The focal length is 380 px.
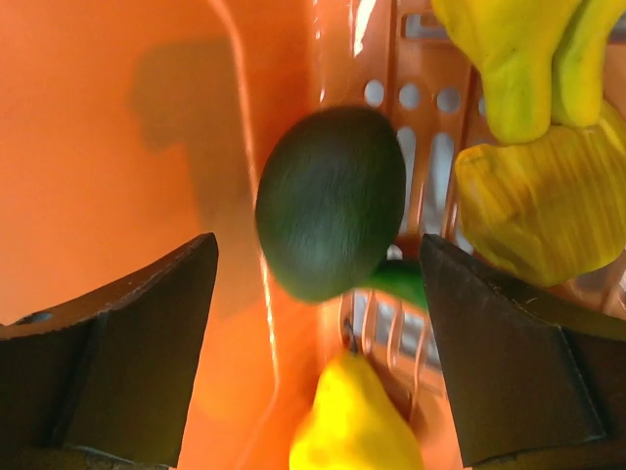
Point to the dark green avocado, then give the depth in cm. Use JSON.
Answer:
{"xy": [331, 201], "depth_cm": 13.3}

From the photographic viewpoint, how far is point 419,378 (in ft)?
0.723

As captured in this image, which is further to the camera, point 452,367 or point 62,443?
point 452,367

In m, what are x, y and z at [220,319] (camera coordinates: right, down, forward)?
(-0.047, 0.043, 0.188)

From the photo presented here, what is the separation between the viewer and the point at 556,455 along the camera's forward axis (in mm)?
67

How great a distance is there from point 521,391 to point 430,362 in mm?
142

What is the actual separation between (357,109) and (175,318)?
0.314ft

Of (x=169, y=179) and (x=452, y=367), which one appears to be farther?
(x=169, y=179)

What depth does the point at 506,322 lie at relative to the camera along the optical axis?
0.083 metres

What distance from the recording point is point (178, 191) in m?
0.156

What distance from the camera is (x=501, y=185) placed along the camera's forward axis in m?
0.110

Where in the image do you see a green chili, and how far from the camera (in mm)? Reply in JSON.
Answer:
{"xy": [401, 279], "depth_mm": 168}

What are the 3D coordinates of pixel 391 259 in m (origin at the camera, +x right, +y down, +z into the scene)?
(0.035, 0.013, 0.176)

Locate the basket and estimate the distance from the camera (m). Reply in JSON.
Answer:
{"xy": [117, 147], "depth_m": 0.136}

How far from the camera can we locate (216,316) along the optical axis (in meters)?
0.186

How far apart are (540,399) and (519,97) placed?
0.244 ft

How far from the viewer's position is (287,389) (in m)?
0.238

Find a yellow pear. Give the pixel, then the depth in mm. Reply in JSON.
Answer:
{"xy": [352, 423], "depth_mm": 218}

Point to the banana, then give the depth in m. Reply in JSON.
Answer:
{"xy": [518, 59], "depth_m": 0.095}

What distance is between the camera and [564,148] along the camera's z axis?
11.1 cm

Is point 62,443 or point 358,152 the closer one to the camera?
point 62,443

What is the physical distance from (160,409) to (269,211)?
7.5cm
